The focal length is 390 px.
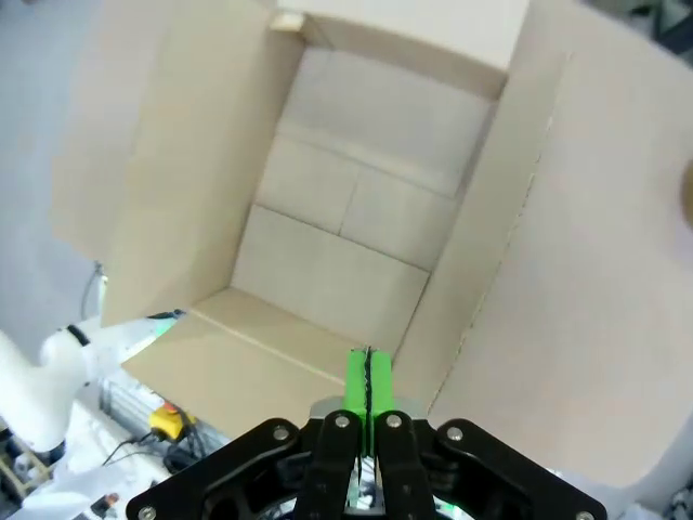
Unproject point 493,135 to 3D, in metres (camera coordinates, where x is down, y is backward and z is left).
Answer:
(-0.117, -0.318, -0.129)

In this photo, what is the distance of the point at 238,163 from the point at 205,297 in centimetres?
17.1

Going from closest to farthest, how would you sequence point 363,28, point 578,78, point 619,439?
1. point 363,28
2. point 578,78
3. point 619,439

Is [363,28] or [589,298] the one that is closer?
[363,28]

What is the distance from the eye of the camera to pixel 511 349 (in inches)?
17.94

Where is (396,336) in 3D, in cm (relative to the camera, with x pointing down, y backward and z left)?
(8.5, -48.8, -6.2)

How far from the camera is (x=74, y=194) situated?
1.915 feet

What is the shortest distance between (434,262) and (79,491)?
82.0 centimetres

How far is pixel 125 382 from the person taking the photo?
0.713 m

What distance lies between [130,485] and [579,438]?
1.035 metres

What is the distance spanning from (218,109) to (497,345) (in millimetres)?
417

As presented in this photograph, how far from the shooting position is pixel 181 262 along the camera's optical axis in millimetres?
402

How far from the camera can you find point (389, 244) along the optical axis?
1.542 ft

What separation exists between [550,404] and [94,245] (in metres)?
0.758

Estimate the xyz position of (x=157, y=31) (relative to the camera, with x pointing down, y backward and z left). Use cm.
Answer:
(-37.3, -49.0, 30.0)

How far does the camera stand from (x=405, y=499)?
0.244ft

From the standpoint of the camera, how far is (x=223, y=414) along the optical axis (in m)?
0.328

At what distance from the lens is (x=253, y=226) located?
50.7 cm

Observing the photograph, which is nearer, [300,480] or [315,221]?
[300,480]

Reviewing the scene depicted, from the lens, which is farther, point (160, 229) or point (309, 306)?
point (309, 306)

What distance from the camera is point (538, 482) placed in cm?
7.7

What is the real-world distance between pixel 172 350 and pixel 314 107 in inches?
12.89

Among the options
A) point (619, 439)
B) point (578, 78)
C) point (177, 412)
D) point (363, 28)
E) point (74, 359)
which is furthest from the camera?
point (177, 412)
